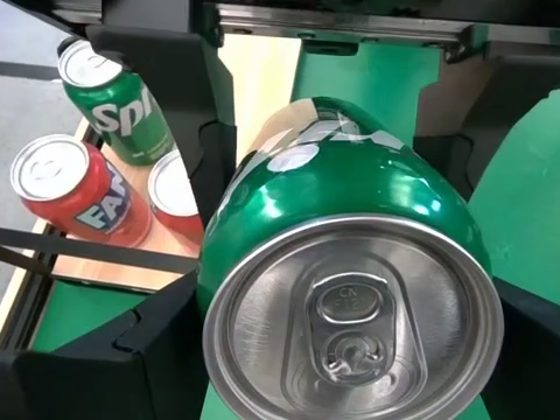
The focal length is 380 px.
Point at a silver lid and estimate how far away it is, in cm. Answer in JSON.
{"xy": [53, 161], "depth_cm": 27.1}
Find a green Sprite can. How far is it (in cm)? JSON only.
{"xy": [112, 98], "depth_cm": 31.0}
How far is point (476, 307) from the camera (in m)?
0.078
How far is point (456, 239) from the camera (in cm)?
7.4
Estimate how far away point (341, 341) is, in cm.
7.9
